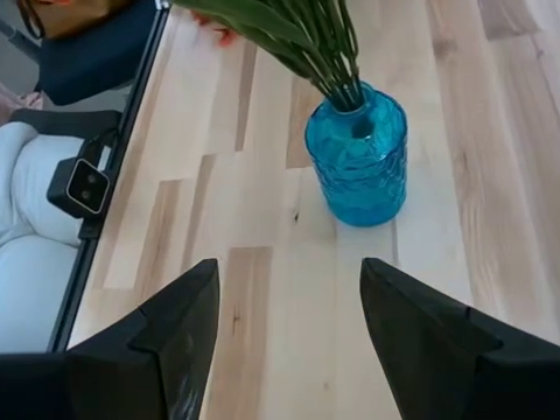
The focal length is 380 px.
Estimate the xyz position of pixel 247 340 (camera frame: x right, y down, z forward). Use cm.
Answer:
(-2.4, 9.8, 28.2)

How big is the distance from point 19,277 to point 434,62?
24.65 inches

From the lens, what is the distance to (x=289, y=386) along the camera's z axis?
25.9 cm

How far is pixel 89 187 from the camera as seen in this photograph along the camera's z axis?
361mm

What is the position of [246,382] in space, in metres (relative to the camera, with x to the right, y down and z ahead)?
(-0.024, 0.123, 0.268)

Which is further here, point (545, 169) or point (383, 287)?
point (545, 169)

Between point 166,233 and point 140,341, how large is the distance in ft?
0.989

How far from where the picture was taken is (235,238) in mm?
326

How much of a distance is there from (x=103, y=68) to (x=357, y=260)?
1.132 meters

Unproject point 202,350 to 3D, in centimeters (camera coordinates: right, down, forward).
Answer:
(-1.7, 3.1, 8.3)

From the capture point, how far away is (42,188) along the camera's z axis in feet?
1.959

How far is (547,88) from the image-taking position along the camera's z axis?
0.312 metres

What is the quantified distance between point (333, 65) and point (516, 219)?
17.7cm

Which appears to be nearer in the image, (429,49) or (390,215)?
(390,215)

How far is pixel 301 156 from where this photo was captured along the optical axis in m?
0.347

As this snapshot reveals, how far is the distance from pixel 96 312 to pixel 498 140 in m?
0.367

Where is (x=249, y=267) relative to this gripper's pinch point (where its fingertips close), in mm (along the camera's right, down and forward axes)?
(-29, 28, 200)

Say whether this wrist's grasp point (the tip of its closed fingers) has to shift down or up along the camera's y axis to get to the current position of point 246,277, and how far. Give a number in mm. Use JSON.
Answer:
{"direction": "down", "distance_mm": 35}

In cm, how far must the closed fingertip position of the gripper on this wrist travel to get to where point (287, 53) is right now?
11.9

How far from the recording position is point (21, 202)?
59.7 cm

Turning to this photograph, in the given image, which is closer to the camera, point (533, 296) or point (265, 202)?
point (533, 296)

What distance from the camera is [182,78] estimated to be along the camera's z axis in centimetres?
45.2

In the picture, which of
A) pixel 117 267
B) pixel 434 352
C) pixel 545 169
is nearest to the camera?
pixel 434 352

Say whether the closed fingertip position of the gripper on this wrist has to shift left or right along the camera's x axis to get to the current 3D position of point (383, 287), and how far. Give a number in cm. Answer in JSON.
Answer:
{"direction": "right", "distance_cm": 2.1}

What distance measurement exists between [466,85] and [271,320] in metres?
0.257

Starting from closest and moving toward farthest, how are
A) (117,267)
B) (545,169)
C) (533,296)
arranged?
(533,296) → (545,169) → (117,267)

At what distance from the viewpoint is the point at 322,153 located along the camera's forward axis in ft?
0.766
